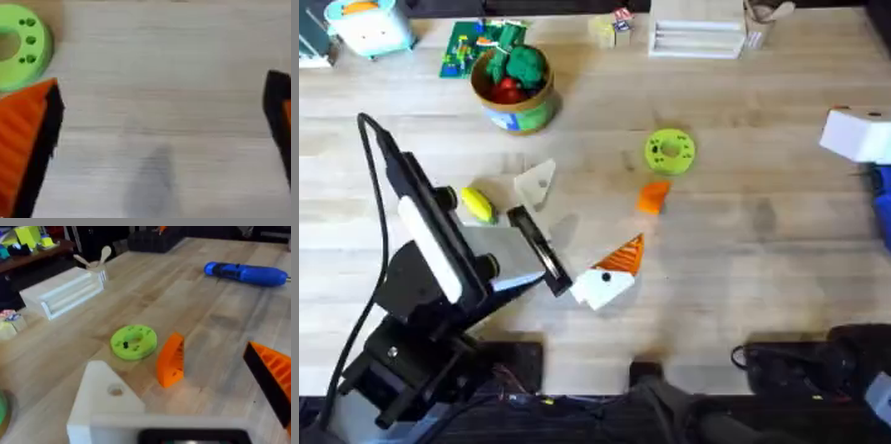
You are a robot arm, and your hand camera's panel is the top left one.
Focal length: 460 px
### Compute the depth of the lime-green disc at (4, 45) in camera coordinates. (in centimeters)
That's 46.1 cm.

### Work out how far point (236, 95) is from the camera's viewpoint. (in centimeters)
The depth is 43.8 cm.

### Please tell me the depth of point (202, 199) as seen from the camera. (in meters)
About 0.419 m from the camera.

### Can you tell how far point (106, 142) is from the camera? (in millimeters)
437 mm.

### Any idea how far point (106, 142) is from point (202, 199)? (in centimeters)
10.3 cm

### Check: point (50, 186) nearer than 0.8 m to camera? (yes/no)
yes

